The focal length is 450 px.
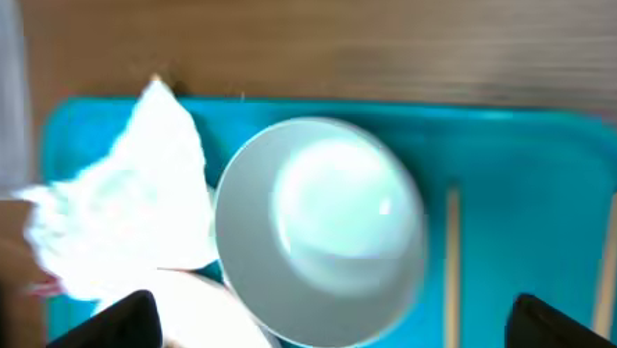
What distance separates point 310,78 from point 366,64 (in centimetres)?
3.6

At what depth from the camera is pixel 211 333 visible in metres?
0.316

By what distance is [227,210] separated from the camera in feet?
0.846

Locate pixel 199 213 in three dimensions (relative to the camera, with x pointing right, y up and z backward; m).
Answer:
(-0.070, -0.025, -0.295)

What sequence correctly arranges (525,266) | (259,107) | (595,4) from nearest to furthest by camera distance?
1. (595,4)
2. (525,266)
3. (259,107)

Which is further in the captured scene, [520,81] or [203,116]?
[203,116]

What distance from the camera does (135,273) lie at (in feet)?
1.078

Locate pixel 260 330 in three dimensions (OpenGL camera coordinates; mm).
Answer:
(-29, -97, -286)

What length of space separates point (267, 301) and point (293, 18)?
0.168 m

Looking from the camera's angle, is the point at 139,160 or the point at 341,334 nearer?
the point at 341,334

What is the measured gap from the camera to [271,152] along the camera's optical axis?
0.837 feet

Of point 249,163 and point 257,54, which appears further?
point 257,54

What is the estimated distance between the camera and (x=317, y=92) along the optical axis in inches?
10.78

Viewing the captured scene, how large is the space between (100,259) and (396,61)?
0.252 m

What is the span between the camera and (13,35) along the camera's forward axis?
0.386 m

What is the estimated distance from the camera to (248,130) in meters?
0.293

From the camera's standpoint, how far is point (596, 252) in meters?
0.217

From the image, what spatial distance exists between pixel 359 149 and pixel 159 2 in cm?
18.3

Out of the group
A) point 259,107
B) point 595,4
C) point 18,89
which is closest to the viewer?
point 595,4

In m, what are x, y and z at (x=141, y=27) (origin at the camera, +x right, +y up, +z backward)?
(-0.122, 0.107, -0.329)

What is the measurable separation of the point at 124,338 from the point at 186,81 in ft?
0.843

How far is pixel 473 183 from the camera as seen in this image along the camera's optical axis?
0.781ft

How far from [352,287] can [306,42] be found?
15.0cm
